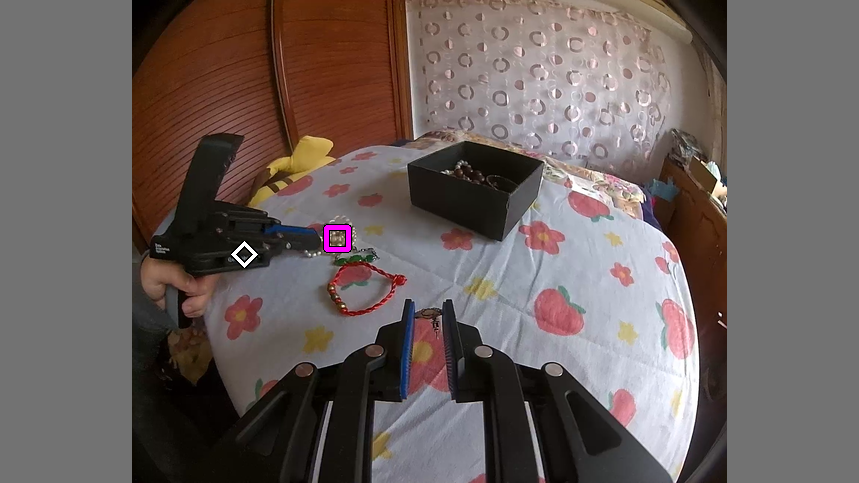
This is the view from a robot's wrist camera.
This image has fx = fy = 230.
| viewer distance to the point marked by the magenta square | 22.8 cm |
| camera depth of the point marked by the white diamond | 13.3 cm |
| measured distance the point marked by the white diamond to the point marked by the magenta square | 10.7 cm |
